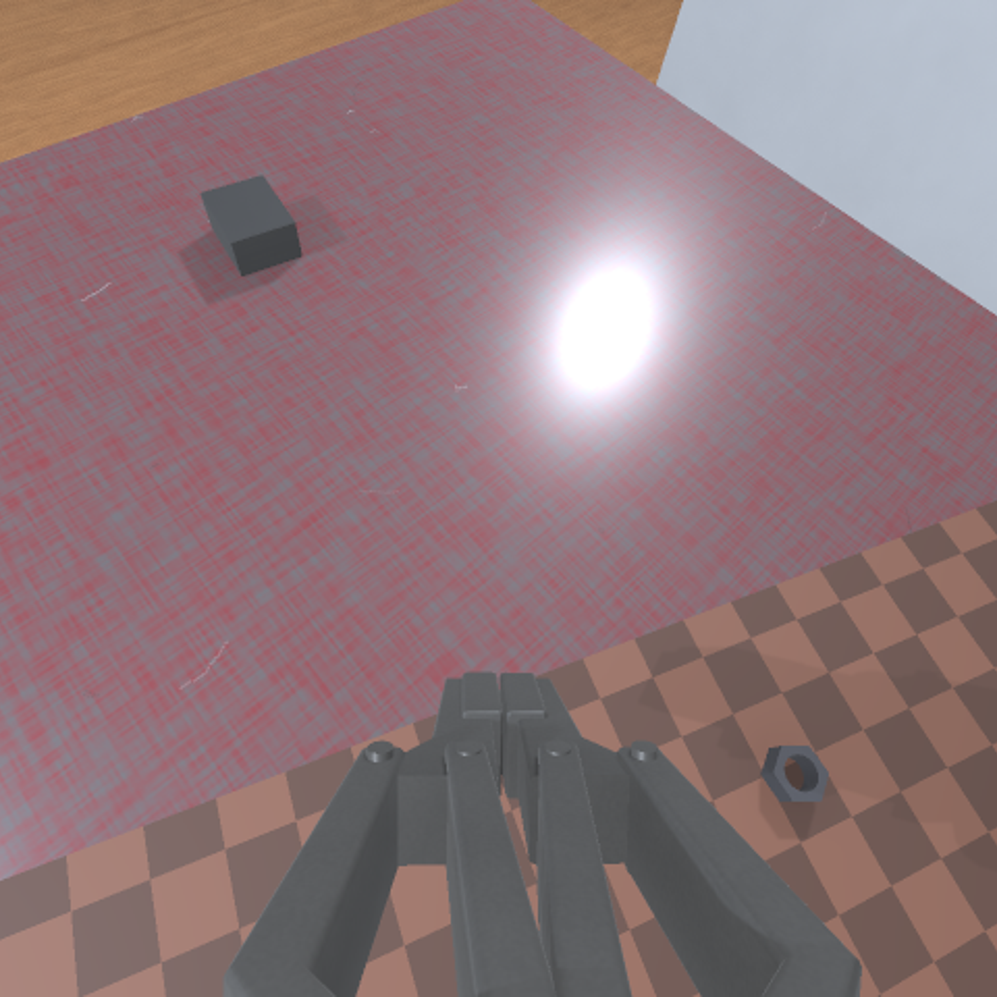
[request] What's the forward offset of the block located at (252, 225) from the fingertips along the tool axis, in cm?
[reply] 13.8 centimetres
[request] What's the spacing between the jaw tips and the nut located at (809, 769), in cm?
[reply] 12.0 centimetres
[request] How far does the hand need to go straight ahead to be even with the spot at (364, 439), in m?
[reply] 0.107 metres
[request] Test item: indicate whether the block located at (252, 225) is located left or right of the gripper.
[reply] left
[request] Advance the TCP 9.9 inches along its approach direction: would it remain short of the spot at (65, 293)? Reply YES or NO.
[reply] NO
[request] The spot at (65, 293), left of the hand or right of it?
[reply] left
